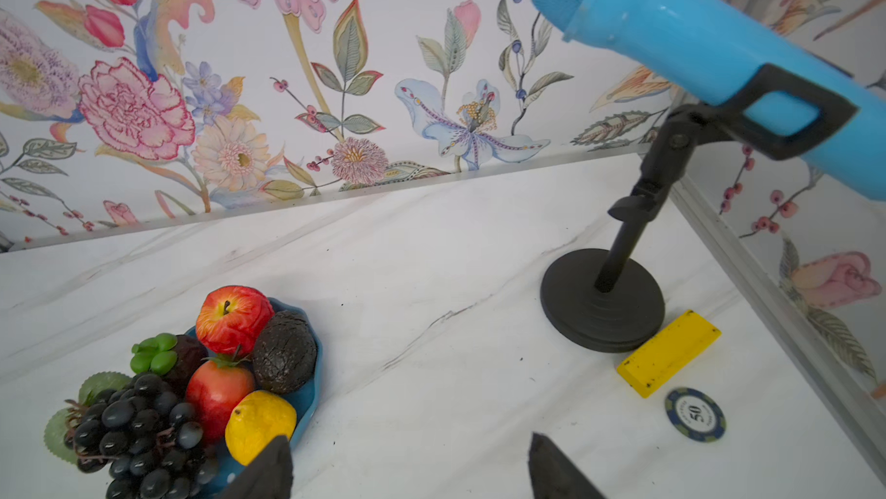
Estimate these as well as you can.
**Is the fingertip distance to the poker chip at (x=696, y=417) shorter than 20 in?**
yes

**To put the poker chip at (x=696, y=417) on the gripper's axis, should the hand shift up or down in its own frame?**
down

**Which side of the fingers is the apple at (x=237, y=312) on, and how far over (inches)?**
left: 7 in

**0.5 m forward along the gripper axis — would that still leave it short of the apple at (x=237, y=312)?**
no

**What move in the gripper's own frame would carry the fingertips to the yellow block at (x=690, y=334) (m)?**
right: 0.25 m, down: 0.09 m, forward: 0.18 m

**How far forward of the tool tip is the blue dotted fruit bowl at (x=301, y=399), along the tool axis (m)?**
about 0.18 m

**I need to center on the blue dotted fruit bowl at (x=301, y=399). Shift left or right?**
left

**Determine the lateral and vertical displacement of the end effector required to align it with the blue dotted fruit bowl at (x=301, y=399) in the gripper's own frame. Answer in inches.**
left: 4 in, down: 6 in

